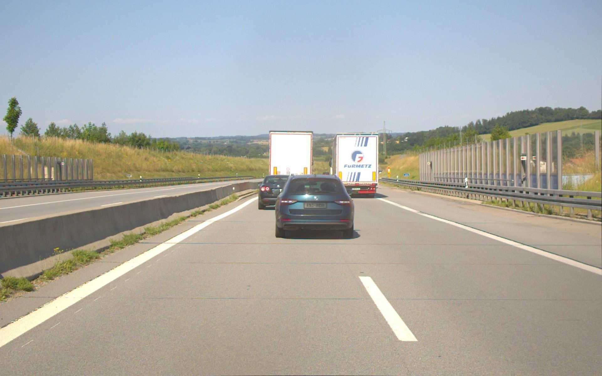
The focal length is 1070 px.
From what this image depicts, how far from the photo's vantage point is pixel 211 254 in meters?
19.2

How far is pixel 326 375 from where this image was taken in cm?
798

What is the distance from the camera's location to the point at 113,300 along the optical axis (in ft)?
41.1

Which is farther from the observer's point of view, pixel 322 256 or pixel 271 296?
pixel 322 256

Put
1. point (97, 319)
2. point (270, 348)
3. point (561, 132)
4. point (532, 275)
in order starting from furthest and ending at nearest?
point (561, 132) > point (532, 275) > point (97, 319) > point (270, 348)

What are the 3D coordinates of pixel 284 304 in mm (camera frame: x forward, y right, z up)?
(12244, -166, -1360)

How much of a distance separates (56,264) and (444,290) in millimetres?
5789

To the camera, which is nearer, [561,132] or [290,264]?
[290,264]

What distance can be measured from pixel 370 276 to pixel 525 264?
3.71 metres

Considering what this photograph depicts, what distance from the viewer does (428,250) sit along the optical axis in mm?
20664

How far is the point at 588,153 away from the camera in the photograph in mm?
48212

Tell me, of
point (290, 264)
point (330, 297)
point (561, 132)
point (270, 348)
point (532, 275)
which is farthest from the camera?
point (561, 132)

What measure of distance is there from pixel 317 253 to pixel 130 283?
6078 mm

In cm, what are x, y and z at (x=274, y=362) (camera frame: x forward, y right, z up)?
(860, -19, -142)

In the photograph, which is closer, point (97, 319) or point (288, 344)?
point (288, 344)

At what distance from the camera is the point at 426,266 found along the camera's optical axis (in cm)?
1748

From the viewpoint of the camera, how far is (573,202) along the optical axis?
36318 millimetres

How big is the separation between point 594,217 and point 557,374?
2741 centimetres

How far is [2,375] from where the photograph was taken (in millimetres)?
7971

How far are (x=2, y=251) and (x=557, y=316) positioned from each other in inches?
269

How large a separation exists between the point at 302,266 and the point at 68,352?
842 centimetres

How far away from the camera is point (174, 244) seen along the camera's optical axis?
21.8 m

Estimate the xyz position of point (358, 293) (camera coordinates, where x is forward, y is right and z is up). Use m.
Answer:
(13.48, 0.75, -1.36)
